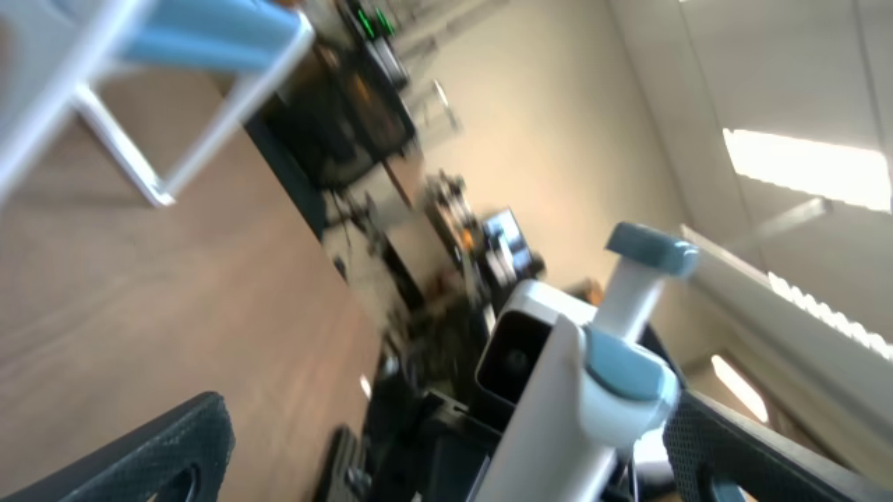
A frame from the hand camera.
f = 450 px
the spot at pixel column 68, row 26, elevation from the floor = 22 centimetres
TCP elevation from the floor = 35 centimetres
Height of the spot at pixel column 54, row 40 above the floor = 21 centimetres
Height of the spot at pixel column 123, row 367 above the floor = 0 centimetres
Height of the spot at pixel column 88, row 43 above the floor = 23 centimetres
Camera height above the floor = 38 centimetres
